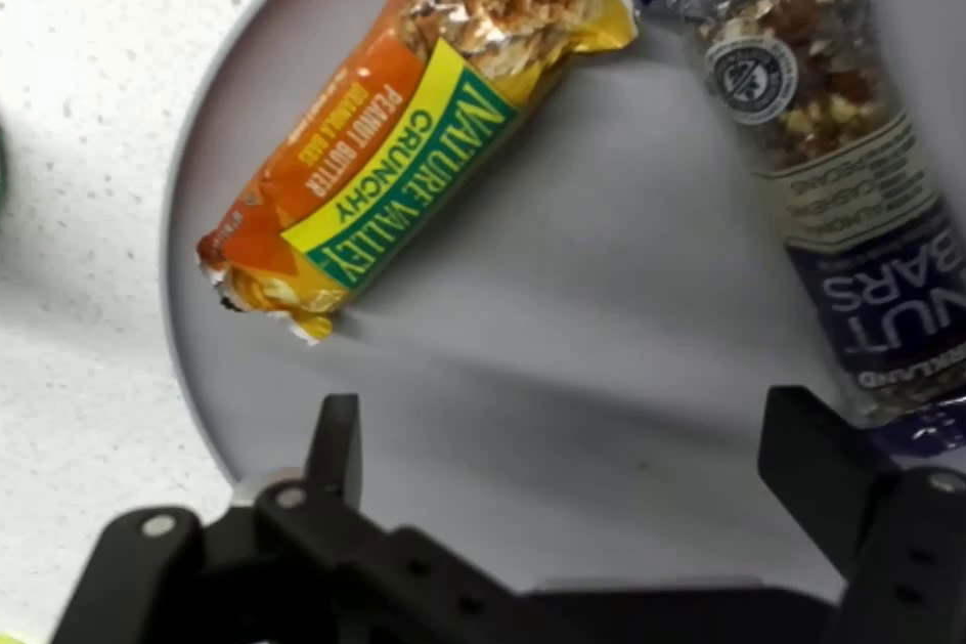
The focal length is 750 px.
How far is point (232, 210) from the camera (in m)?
0.20
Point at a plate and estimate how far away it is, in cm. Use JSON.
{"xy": [566, 345], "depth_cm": 22.4}
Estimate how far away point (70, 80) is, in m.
0.22
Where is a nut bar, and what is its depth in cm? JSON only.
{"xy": [452, 66], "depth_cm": 16.7}
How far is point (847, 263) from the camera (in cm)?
17.8
